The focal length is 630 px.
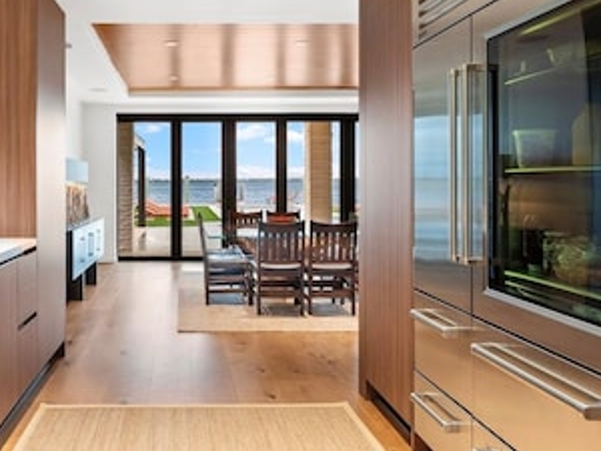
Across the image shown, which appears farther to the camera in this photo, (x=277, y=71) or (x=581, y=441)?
(x=277, y=71)

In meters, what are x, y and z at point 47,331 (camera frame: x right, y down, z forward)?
(-1.53, 0.65, 3.63)

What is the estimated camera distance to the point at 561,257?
1887 millimetres

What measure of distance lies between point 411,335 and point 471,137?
3.26 feet

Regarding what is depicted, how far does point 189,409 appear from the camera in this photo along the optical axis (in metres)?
3.31

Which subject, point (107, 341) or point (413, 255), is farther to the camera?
point (107, 341)

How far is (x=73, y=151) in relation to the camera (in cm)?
826

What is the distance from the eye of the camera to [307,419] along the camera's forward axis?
329 cm

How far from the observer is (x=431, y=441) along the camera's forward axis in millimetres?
2742

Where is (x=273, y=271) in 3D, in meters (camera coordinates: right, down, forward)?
(-0.28, 0.41, 5.85)

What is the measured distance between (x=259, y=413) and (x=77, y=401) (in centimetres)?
98

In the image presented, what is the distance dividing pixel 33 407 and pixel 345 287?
3.53 meters

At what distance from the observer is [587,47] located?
1.72 metres

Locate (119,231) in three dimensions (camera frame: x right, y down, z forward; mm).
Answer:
(-2780, 98, 9285)

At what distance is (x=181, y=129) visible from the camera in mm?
9411

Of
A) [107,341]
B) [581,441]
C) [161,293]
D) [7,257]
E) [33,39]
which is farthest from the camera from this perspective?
[161,293]

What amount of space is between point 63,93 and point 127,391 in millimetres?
2137

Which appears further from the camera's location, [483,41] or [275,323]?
[275,323]

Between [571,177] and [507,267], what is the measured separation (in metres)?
0.44

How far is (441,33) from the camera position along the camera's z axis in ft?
8.26

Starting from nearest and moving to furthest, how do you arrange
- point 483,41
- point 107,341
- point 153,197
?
point 483,41 → point 107,341 → point 153,197

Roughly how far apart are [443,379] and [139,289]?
16.3 feet

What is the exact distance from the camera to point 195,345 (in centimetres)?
463
